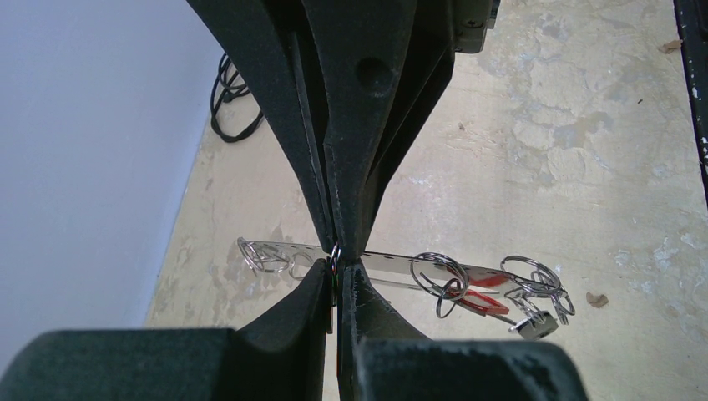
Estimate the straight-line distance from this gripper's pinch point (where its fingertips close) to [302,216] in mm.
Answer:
334

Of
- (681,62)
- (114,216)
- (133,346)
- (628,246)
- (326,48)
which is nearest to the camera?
(133,346)

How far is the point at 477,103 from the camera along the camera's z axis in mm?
392

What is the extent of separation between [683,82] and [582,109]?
72 mm

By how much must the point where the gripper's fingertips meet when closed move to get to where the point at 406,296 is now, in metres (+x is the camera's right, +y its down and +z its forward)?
(0.055, 0.069, 0.212)

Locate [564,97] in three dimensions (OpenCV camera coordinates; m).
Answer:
(0.198, -0.102, 0.342)

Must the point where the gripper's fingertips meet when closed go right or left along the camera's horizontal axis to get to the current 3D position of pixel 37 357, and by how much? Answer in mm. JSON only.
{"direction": "left", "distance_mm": 21}

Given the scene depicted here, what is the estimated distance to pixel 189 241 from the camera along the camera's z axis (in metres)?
0.600

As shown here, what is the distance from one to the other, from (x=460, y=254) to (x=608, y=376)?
5.64 inches

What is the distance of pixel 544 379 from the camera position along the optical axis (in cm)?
3.1

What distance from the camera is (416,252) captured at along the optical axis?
14.63 inches

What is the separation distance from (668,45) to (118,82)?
74.9 cm

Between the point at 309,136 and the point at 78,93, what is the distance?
0.655 m

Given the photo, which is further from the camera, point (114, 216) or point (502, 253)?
point (114, 216)

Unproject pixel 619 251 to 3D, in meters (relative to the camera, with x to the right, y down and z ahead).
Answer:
(0.203, 0.037, 0.278)

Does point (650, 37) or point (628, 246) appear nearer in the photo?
point (628, 246)

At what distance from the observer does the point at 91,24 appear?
57.9 cm

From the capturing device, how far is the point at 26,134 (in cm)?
50.8

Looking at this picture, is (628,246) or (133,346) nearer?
(133,346)

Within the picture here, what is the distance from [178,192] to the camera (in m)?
0.685

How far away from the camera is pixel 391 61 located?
0.068 meters

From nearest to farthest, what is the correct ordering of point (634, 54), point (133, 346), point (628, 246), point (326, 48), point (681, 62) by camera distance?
point (133, 346) → point (326, 48) → point (628, 246) → point (681, 62) → point (634, 54)

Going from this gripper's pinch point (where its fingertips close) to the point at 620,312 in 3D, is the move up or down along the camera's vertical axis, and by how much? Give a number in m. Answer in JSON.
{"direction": "down", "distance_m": 0.057}

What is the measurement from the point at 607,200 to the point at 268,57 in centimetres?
31.3

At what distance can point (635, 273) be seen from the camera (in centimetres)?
26.7

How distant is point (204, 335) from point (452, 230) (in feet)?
1.121

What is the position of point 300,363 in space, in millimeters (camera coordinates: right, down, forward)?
(-11, 29, 65)
